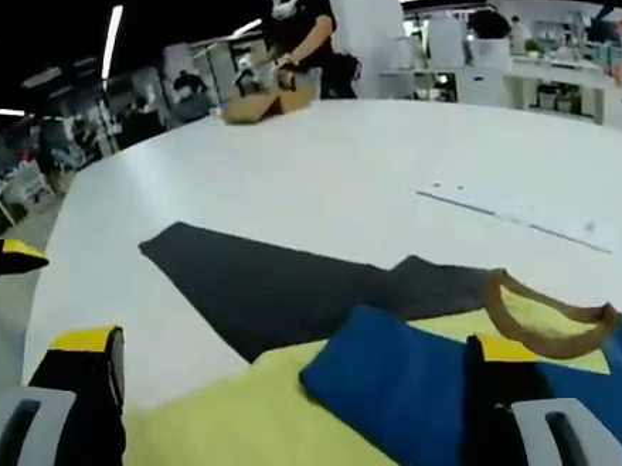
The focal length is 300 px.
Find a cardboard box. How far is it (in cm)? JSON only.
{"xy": [262, 106], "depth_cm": 114.2}
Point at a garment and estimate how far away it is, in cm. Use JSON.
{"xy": [299, 298], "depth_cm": 26.3}
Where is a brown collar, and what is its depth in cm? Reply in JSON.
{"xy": [498, 276], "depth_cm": 21.0}
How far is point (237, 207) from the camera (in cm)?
47.6
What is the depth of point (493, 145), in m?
0.473
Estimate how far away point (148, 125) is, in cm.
345.7
